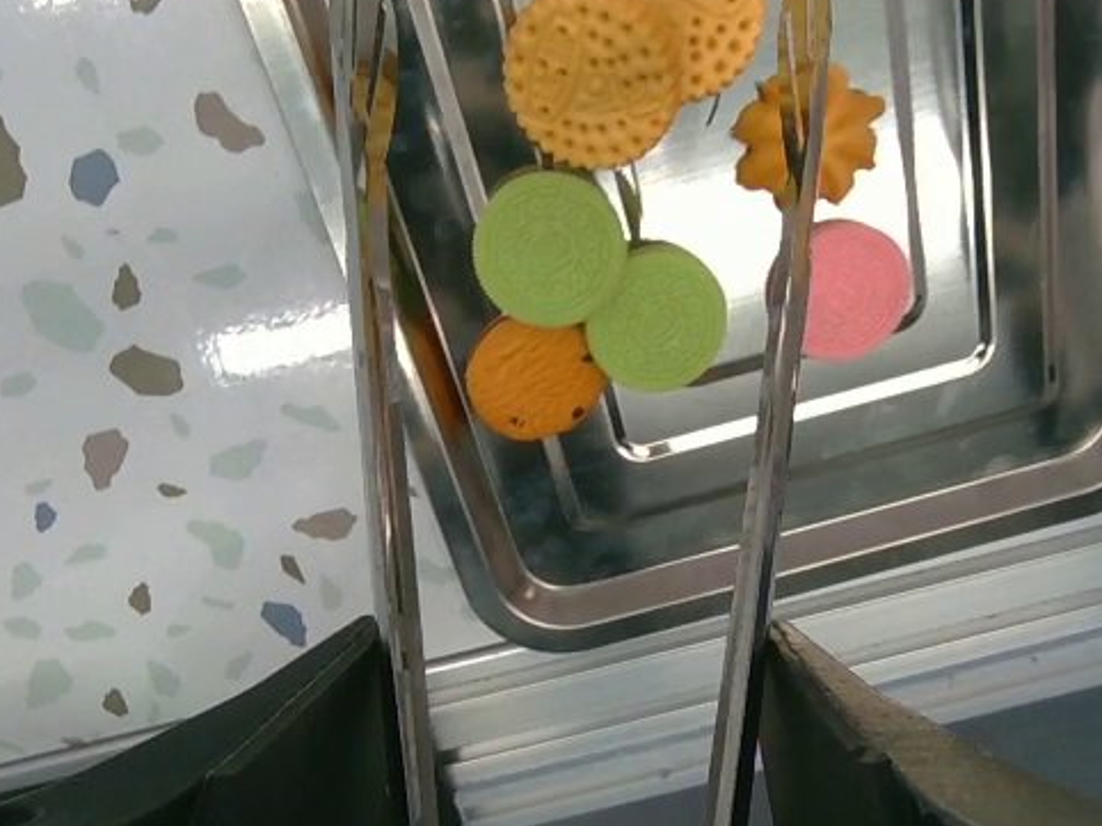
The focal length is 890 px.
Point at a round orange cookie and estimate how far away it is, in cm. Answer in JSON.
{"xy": [533, 380], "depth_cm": 27.9}
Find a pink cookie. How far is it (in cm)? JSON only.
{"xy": [860, 300], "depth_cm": 28.1}
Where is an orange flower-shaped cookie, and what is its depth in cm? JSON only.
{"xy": [849, 145], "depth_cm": 25.9}
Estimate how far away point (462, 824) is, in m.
0.367
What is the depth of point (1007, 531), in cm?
32.3
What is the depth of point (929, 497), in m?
0.324
